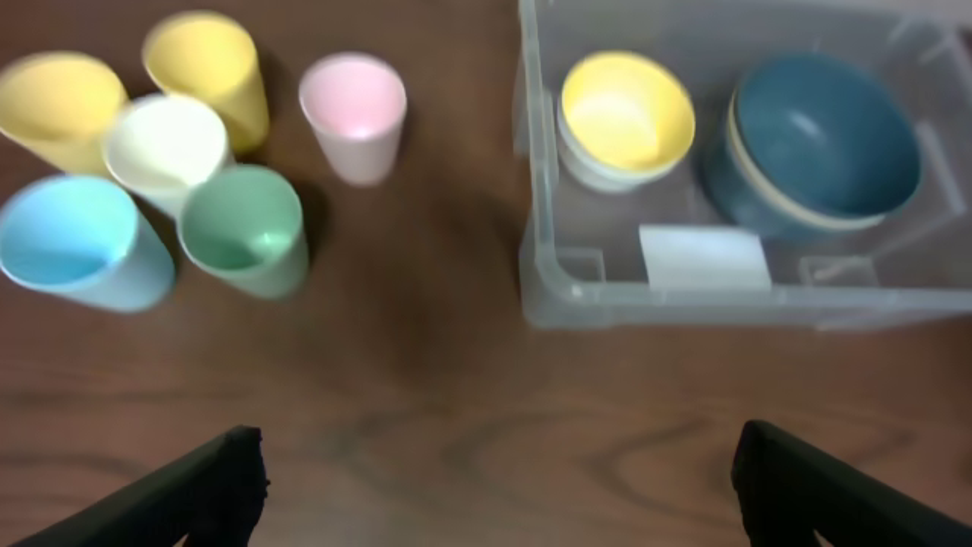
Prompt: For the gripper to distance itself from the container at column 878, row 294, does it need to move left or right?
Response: left

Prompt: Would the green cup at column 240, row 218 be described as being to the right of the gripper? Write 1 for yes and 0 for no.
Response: 0

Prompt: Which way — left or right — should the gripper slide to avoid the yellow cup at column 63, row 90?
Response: right

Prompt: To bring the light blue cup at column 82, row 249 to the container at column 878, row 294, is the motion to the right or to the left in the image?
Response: right

